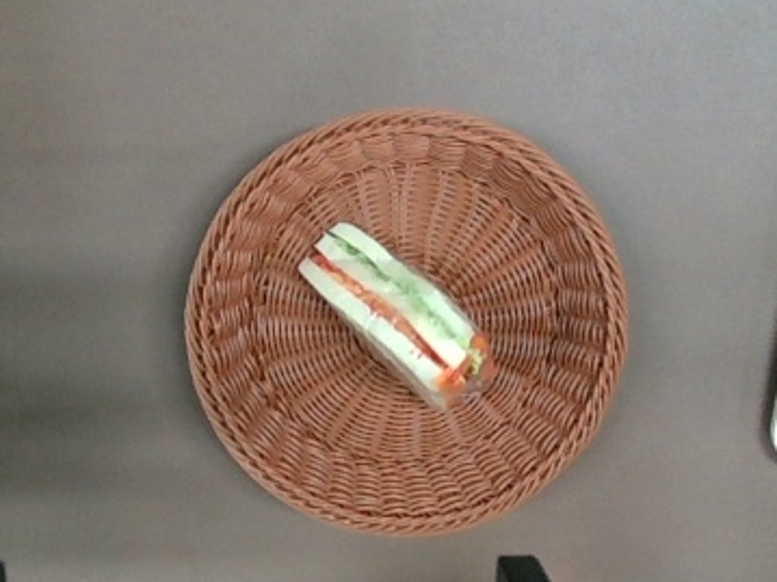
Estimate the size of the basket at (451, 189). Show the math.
Actual size ≈ 29.2 cm
Opposite edges: (187, 321), (626, 321)
Size in pixels = 626 − 187 = 439 px
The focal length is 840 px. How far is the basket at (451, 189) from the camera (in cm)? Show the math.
Distance from the camera = focal length × actual size ÷ size in pixels = 840 × 29.2 ÷ 439 = 55.9 cm
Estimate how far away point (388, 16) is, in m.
0.566
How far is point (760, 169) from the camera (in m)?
0.593
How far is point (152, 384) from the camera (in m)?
0.622
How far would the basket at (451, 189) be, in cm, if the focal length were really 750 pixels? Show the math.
Distance from the camera = focal length × actual size ÷ size in pixels = 750 × 29.2 ÷ 439 = 49.9 cm
